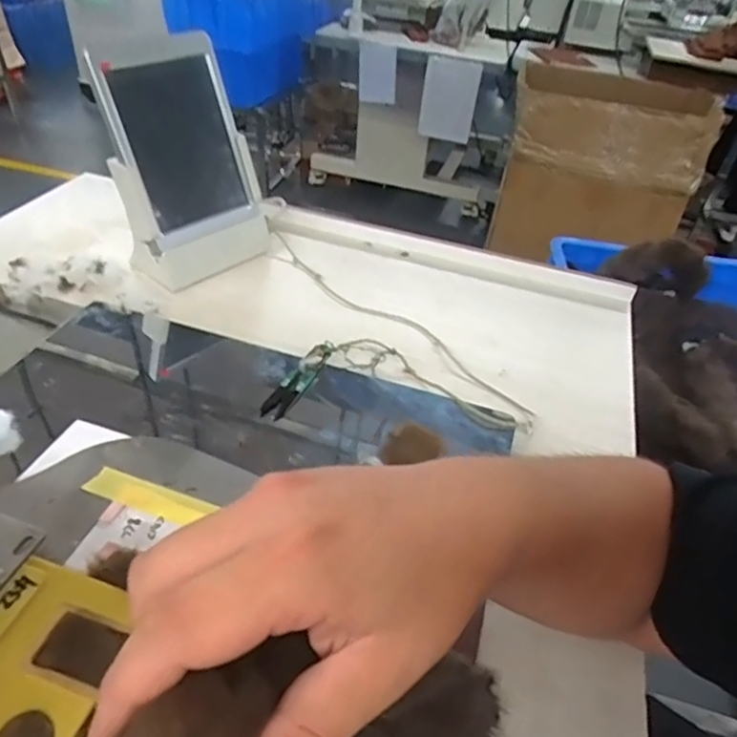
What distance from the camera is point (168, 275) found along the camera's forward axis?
66.9 cm

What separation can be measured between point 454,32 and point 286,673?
2604 millimetres

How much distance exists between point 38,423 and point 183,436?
4.86 inches

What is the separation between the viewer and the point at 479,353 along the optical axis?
0.631 metres

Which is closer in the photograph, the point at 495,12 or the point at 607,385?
the point at 607,385

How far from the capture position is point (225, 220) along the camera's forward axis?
27.84 inches

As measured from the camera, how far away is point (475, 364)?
61.6cm

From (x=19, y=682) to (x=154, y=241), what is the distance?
0.452m

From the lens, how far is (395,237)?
79.4cm

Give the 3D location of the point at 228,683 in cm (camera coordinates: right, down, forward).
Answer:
(-4.2, 9.5, 17.7)

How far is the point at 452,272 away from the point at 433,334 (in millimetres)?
156

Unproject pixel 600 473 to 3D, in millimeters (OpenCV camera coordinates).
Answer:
(132, 59, 332)

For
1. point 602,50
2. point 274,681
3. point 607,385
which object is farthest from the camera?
point 602,50

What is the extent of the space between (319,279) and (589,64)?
1.872 meters

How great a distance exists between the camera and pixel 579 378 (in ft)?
2.089

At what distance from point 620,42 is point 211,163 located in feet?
6.656

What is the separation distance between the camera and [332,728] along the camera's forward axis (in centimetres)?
18.1

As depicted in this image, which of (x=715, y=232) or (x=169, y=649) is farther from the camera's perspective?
(x=715, y=232)

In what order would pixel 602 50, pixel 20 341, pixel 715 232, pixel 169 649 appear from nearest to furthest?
pixel 169 649
pixel 20 341
pixel 602 50
pixel 715 232

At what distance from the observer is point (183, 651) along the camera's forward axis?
0.164m

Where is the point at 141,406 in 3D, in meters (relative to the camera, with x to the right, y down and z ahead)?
(-0.198, 0.033, 0.509)

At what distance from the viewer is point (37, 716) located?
31.9cm

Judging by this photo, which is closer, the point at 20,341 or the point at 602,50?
the point at 20,341
